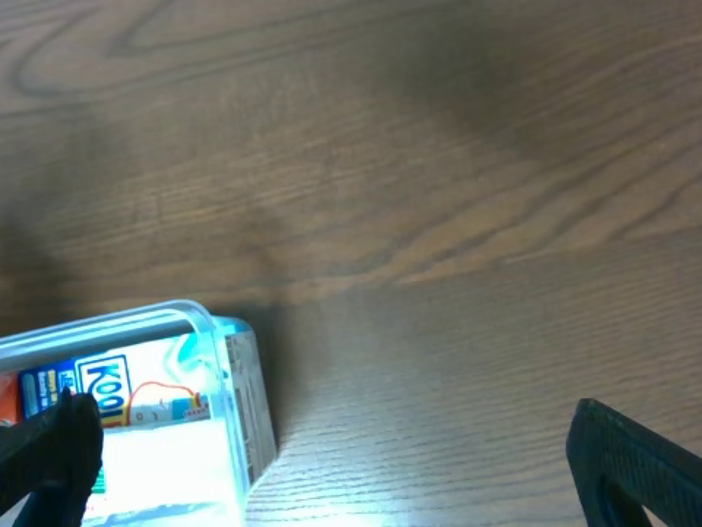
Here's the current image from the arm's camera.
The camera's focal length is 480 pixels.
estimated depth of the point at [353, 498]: 325 millimeters
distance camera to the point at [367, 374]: 332 millimeters
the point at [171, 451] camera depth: 290 millimeters
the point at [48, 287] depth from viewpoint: 382 millimeters
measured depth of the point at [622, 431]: 81 millimeters
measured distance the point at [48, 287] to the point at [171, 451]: 192 millimeters
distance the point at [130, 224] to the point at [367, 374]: 222 millimeters
